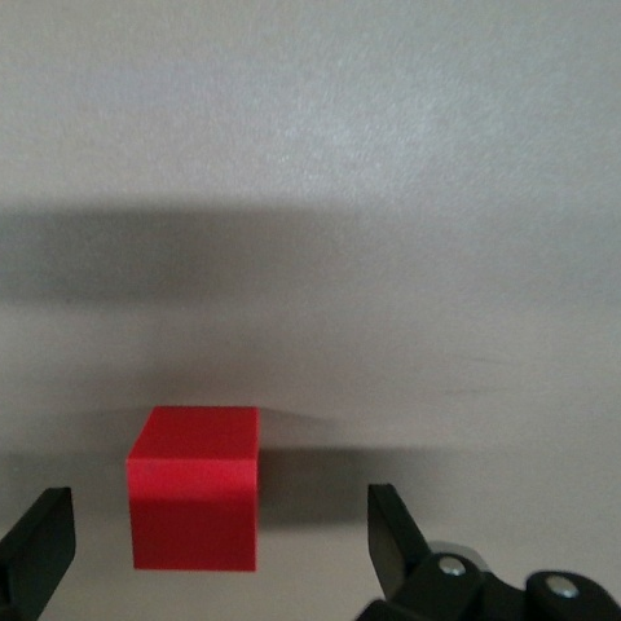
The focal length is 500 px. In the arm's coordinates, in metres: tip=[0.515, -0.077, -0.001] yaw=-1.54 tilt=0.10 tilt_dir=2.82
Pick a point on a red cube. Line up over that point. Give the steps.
Red cube: pixel (192, 459)
Spot straight below the gripper: (221, 494)
Gap right in the picture ≈ -0.004 m
Gap up in the picture ≈ 0.027 m
Picture right, in the arm's axes = (cos(yaw), sin(yaw)) = (cos(-1.54), sin(-1.54)) = (0.031, -1.000)
Picture up, in the arm's axes = (-sin(yaw), cos(yaw)) = (1.000, 0.031)
Move = gap right × picture right + gap up × picture up = -0.004 × (0.031, -1.000) + 0.027 × (1.000, 0.031) = (0.027, 0.005) m
Target = tip + move = (0.515, -0.077) + (0.027, 0.005) = (0.542, -0.072) m
Distance to move = √(0.027² + 0.005²) = 0.027 m
Lined up already (within 0.02 m)? 0.027 ≥ 0.02, so no
